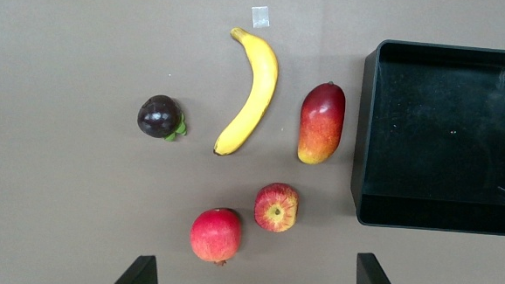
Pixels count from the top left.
Distance of the round red fruit from the lens?
A. 19.2 in B. 4.8 in C. 2.4 in D. 9.6 in
-> A
Tell me the width of the round red fruit in the real world.
A. 1.8 in B. 2.9 in
-> B
